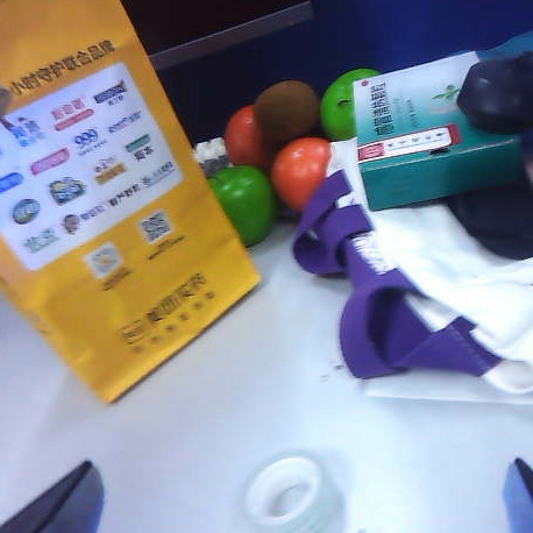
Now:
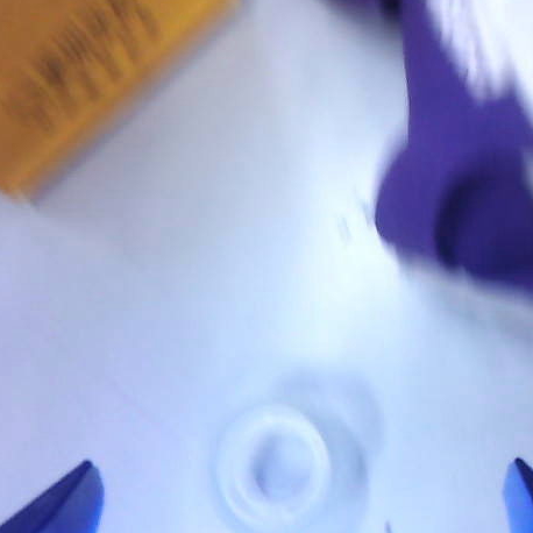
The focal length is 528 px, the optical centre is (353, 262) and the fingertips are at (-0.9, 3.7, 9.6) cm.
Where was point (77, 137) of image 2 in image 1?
[155, 362]
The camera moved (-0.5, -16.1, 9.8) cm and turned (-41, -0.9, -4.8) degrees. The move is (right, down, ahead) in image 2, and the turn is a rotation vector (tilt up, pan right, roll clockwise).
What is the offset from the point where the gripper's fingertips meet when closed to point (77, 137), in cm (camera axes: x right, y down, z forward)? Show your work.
Same point in image 1: (155, 362)
Lens distortion: small
With the camera's turn undone = (155, 362) rotated by (41, 0.9, 4.8) degrees = (145, -66)
Parallax in y = -66 - 137 = -203 px
Pixels from centre = -66 - 262 = -328 px
Depth = (focal length · move down - pixels from centre · move ahead) / parallax = (528 · (-16.1) - (-328) · 9.8) / (-203) = (-8500.8 - (-3214.4)) / (-203) = -5286.4 / (-203) = 26.0 cm
Right of the camera ≈ -13.4 cm
Down from the camera ≈ -6.1 cm
From the fingertips = (right, down, depth) - fingertips = (-13.4, -6.1, 26.0) - (-0.9, 3.7, 9.6) = (-12.5, -9.8, 16.4) cm
If I closed now, would that point be between the fingertips? no
